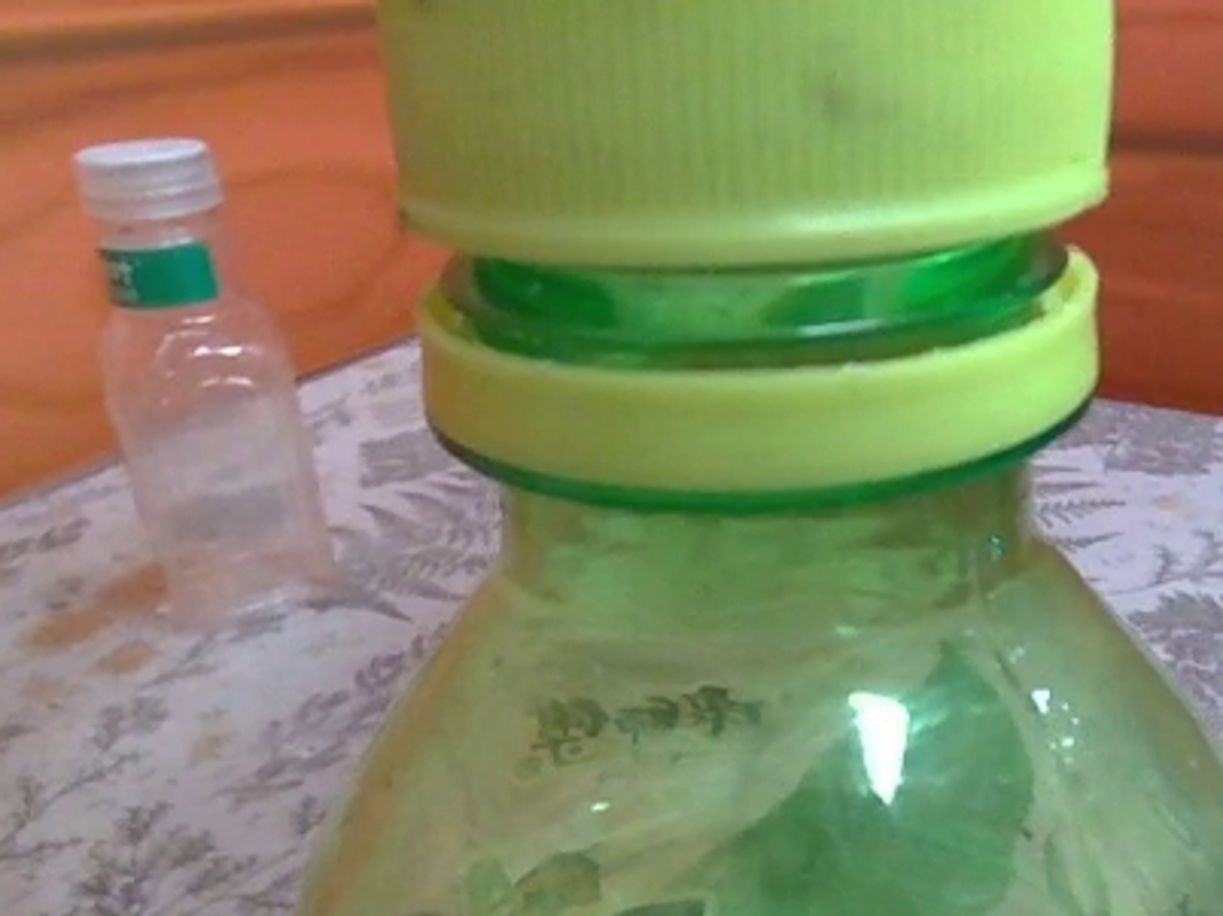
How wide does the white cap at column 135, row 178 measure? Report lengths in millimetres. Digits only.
24
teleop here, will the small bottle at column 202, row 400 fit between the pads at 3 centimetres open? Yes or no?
no
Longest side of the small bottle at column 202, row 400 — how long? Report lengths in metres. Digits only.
0.159
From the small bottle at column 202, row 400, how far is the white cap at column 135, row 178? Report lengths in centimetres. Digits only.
7.1
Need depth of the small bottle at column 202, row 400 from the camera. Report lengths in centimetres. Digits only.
39.2
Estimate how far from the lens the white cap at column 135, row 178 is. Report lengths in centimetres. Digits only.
36.3
